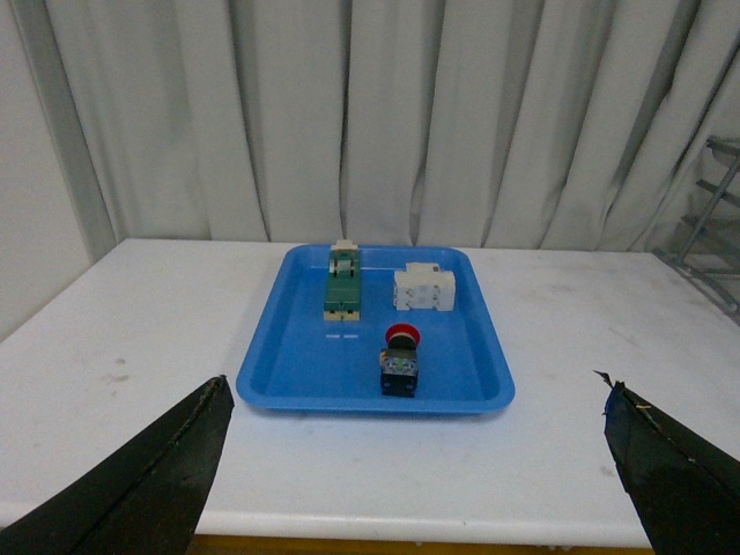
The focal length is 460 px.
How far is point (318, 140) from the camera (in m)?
0.651
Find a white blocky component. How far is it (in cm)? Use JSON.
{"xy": [422, 286], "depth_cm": 57.6}
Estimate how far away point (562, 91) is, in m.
0.620
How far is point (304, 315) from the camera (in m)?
0.578
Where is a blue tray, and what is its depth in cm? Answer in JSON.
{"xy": [306, 363], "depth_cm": 50.2}
